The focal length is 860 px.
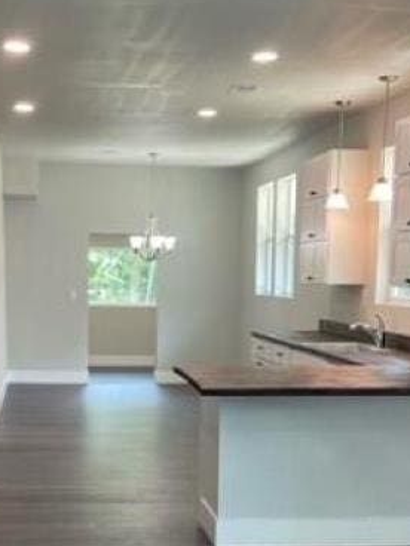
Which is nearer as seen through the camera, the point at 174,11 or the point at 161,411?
the point at 174,11

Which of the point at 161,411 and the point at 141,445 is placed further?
the point at 161,411

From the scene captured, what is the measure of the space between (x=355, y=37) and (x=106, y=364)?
859 cm

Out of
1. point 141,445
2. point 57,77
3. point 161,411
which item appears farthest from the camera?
point 161,411

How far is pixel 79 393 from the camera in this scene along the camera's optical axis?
1003 cm

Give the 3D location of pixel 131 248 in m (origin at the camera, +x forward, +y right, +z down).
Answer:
(12.23, -1.04, -0.33)

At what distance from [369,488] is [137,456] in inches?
98.5

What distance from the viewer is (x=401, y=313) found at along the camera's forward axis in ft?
20.7

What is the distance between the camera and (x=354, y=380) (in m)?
4.53

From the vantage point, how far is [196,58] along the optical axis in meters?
5.36

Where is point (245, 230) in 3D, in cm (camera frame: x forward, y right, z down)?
(1124, 51, -52)

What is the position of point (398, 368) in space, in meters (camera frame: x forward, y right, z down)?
(5.15, 1.13, 0.57)

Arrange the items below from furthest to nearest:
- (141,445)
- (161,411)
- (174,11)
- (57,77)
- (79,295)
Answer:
(79,295), (161,411), (141,445), (57,77), (174,11)

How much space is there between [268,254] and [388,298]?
12.0ft

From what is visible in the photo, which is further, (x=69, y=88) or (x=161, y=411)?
(x=161, y=411)

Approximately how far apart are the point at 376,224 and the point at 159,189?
4.94 m

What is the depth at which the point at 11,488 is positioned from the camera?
5537 millimetres

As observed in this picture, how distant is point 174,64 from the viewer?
18.1 ft

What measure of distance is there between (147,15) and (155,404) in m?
5.58

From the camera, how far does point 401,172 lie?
5625 mm

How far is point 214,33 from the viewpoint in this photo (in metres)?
4.80

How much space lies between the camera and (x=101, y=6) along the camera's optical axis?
431 centimetres

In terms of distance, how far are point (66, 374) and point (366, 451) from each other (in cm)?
690
